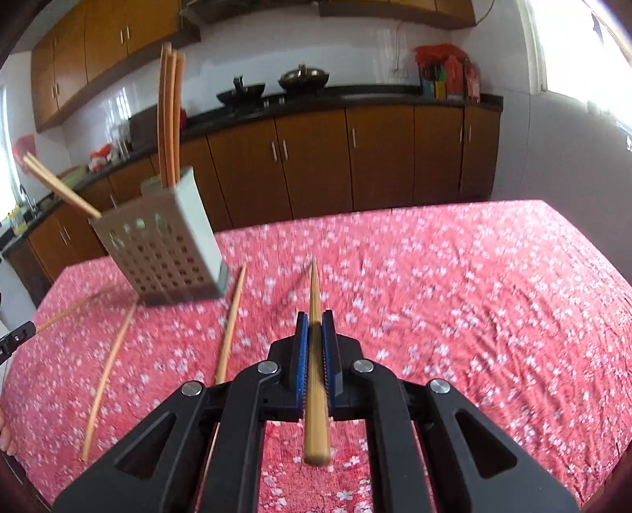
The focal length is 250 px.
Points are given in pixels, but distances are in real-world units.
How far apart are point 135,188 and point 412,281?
63.59 inches

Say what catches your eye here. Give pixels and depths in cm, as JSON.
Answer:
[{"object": "holder", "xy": [164, 253], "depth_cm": 23.1}]

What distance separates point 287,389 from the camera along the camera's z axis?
0.219ft

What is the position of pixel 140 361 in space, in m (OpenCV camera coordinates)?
(-0.196, 0.117, 0.206)

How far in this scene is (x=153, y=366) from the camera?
0.662ft

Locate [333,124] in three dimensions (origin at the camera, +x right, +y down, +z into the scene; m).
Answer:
(0.094, -0.711, 1.195)

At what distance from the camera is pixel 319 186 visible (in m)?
1.41

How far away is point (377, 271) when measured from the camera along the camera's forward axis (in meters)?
0.29

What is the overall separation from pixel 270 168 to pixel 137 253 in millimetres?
1184

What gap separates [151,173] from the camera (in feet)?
3.86

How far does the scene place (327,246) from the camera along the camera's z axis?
33.6 centimetres

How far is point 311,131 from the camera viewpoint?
1205 mm

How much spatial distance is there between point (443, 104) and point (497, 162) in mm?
666

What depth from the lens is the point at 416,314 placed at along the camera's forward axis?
22.8 centimetres

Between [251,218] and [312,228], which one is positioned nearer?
[312,228]

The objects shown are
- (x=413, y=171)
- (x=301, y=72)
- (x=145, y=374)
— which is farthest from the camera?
(x=413, y=171)

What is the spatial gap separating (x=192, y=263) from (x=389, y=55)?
2.04 meters

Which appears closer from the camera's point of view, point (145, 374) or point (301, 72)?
point (145, 374)
